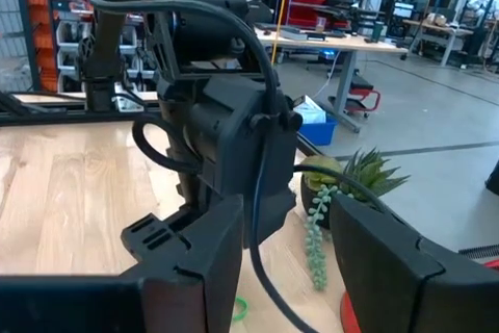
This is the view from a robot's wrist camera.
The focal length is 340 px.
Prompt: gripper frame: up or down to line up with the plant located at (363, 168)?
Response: Down

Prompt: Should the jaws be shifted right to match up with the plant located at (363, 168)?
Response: Yes

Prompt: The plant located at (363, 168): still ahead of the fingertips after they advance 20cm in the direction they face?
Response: Yes

